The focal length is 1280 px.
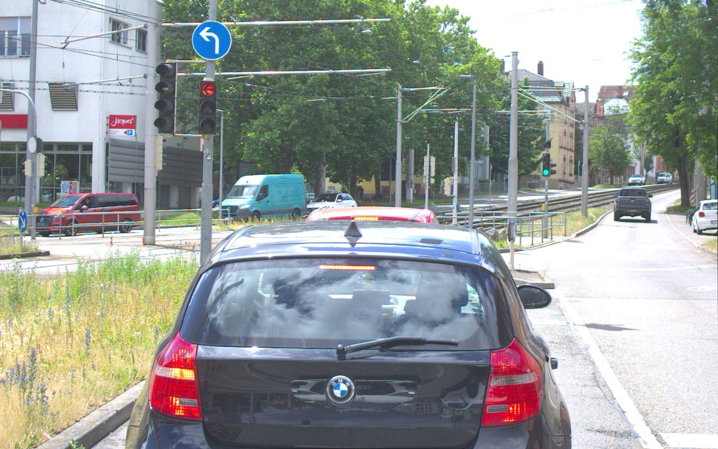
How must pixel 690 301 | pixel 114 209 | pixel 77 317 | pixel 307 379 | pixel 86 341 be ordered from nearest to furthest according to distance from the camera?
pixel 307 379
pixel 86 341
pixel 77 317
pixel 690 301
pixel 114 209

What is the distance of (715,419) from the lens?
9.26 m

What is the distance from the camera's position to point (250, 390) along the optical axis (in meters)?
4.39

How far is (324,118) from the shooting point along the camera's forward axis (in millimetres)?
71576

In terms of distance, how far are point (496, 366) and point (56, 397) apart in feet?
14.3

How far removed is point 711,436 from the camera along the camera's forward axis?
8588mm

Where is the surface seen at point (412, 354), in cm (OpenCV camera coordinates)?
(19, 46, 444)

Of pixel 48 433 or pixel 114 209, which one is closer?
pixel 48 433

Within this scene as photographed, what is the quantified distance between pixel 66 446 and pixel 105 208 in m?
50.2

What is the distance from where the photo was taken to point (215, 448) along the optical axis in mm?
4499

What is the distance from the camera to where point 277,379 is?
4.35 metres

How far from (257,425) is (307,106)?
66.8 meters

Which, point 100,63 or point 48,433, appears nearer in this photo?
point 48,433

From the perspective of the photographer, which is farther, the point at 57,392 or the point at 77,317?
the point at 77,317

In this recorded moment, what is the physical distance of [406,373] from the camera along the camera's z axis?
4.23m

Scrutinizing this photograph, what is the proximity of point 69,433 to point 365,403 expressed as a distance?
381 cm

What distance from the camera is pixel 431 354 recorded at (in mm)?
4458

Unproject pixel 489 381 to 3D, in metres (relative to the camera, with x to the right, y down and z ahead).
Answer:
(0.47, 0.57, 4.57)

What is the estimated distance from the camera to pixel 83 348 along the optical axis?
1078cm

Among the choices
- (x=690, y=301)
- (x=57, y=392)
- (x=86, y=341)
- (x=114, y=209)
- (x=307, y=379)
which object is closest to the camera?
(x=307, y=379)

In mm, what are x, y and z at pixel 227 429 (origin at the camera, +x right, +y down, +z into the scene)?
(-438, 704, 4334)

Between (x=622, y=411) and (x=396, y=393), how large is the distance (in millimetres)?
5546

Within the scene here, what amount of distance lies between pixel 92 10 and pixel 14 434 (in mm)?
64181
